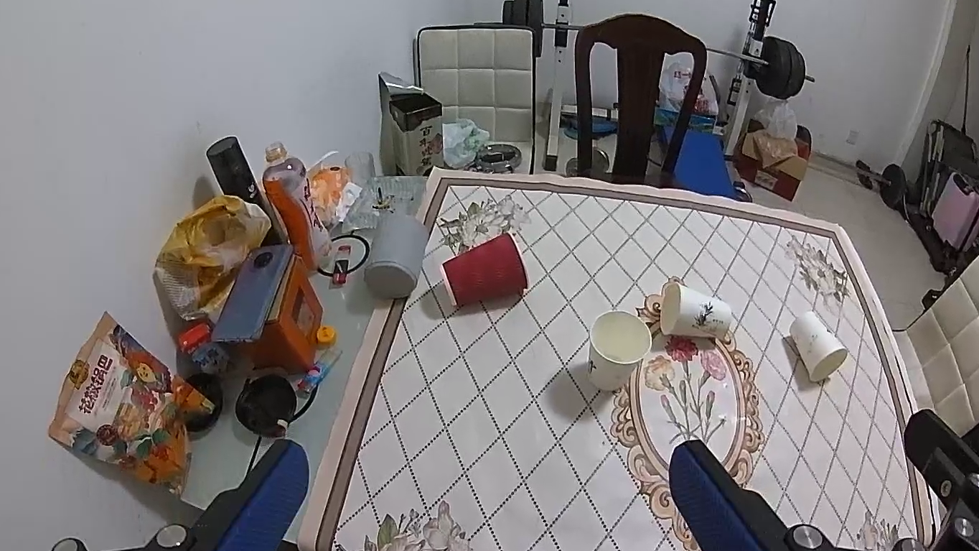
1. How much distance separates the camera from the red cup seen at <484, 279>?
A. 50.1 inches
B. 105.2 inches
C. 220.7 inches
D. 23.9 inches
D.
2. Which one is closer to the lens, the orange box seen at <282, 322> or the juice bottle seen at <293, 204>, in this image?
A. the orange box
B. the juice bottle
A.
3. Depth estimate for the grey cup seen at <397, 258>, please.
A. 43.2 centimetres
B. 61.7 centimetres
B.
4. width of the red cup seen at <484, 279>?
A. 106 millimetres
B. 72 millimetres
A.
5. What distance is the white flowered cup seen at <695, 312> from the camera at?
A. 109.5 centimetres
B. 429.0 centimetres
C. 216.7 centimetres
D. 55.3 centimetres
D.
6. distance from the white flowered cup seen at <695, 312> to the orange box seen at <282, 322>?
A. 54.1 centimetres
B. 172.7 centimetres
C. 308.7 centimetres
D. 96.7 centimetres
A.
